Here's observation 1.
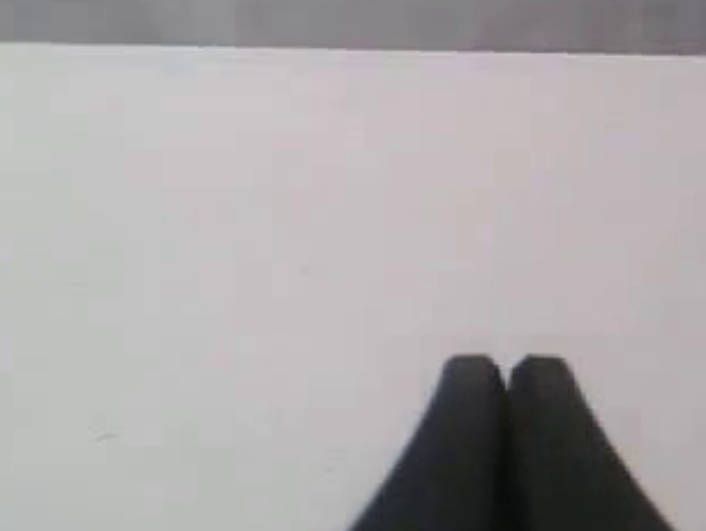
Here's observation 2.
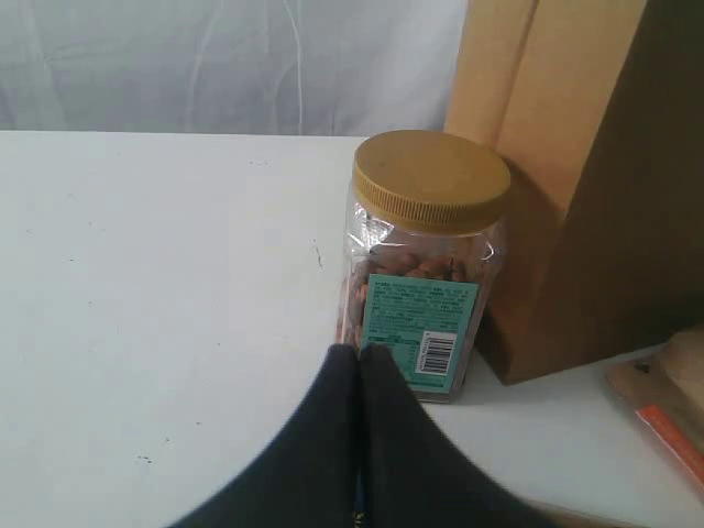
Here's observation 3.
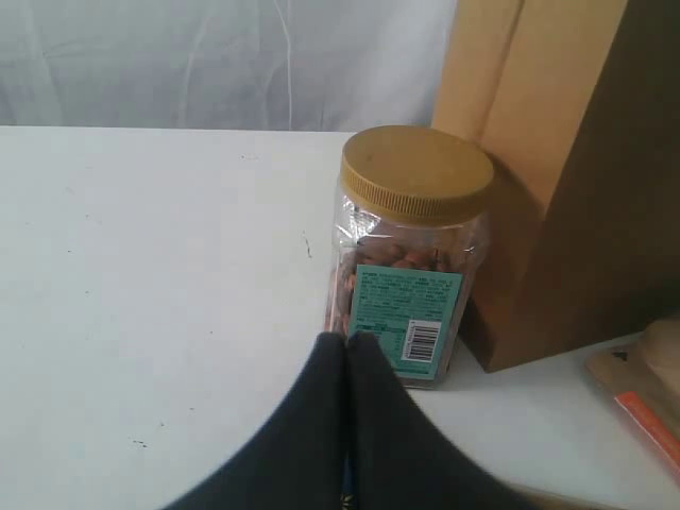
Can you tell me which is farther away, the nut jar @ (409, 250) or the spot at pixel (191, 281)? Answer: the spot at pixel (191, 281)
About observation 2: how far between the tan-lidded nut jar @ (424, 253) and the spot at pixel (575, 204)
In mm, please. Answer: 88 mm
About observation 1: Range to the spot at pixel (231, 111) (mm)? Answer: 662 mm
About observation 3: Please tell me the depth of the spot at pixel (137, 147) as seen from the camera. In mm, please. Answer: 641 mm
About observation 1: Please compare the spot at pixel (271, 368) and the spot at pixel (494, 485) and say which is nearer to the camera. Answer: the spot at pixel (494, 485)
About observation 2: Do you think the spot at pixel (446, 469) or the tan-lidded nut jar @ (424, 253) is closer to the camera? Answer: the spot at pixel (446, 469)
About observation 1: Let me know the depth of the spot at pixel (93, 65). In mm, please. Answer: 714 mm
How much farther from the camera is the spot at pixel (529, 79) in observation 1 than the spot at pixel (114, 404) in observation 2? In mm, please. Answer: 329 mm
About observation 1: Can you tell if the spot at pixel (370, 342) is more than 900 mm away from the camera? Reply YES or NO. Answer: NO
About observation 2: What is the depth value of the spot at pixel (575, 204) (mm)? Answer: 292 mm
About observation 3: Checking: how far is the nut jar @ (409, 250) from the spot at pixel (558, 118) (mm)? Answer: 104 mm
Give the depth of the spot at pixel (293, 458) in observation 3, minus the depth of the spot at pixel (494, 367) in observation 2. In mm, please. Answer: -316 mm
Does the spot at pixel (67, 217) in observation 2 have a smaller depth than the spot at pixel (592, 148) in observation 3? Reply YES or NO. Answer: NO
